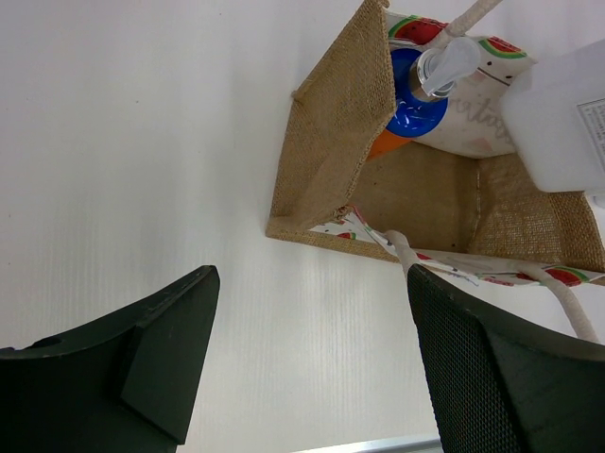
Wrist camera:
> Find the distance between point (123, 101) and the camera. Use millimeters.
307 mm or so.
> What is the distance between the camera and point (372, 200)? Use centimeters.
The camera is 36.2 cm from point (372, 200).
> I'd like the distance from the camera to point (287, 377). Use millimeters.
Around 331 mm.
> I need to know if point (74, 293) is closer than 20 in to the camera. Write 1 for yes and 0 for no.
1
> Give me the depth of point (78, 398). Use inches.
Somewhere near 2.5 in.
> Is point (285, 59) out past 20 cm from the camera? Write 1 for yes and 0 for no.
1
